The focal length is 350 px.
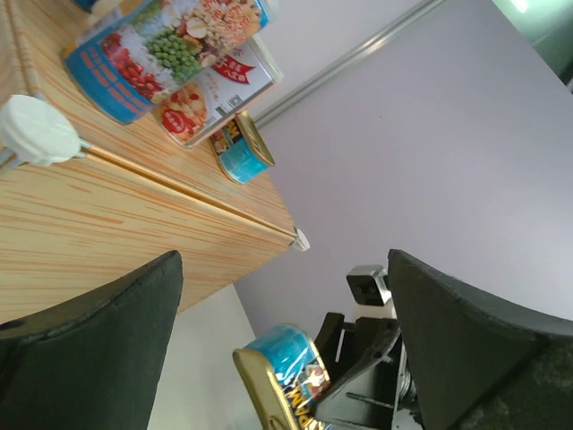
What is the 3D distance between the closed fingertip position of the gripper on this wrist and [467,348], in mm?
80

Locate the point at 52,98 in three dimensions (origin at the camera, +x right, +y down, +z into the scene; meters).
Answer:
(-0.135, -0.067, 0.197)

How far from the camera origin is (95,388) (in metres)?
0.080

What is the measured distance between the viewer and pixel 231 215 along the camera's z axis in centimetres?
35.2

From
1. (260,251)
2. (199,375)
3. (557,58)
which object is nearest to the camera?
(260,251)

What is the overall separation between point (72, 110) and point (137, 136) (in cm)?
6.4

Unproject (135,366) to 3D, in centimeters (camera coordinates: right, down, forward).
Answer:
(-4.5, 4.5, 10.2)

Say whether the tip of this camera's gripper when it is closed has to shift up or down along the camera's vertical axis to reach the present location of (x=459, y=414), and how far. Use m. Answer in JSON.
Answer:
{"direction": "down", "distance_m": 0.033}

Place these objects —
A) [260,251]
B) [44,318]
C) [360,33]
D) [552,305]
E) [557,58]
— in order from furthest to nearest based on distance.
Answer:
[557,58]
[360,33]
[552,305]
[260,251]
[44,318]

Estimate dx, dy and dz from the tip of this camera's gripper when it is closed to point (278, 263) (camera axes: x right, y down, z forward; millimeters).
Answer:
(-26, 114, 818)

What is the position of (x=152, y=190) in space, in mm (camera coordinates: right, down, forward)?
(-101, -19, 257)

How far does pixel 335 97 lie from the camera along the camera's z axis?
986mm

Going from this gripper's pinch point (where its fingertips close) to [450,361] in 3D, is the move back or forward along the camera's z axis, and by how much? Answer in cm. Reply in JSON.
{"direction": "back", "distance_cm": 5.6}

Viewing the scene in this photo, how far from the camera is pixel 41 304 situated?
0.338 meters

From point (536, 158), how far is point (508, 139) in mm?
74

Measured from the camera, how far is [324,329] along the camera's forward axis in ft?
1.260

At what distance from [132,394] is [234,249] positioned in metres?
0.345

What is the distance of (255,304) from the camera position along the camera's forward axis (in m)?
0.970

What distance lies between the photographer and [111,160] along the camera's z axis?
0.702 ft

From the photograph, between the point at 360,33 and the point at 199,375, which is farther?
the point at 360,33

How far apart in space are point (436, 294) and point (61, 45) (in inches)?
11.31

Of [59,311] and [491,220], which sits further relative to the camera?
[491,220]

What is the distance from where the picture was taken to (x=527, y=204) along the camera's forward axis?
2.585ft

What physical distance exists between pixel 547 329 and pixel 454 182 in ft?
2.842

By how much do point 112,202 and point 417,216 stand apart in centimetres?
76.2

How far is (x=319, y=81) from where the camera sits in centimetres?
99.1

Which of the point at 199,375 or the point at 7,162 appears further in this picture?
the point at 199,375
